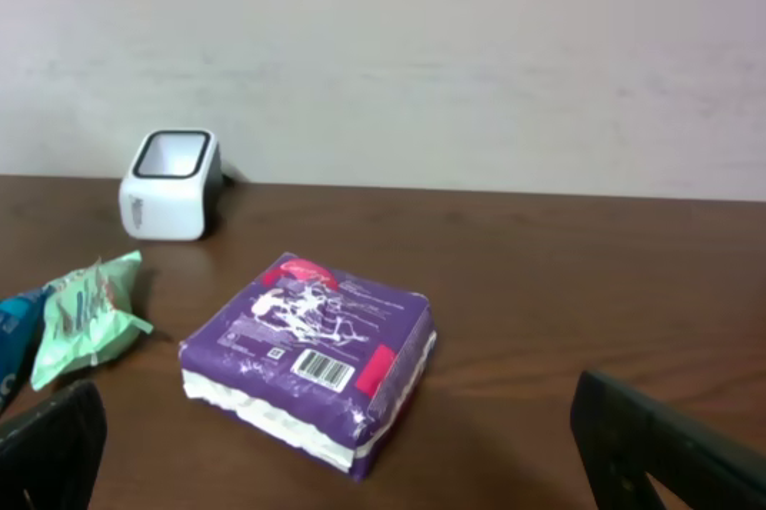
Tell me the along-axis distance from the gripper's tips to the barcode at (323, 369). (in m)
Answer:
0.131
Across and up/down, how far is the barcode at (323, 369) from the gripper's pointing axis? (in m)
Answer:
0.004 left, 0.092 down
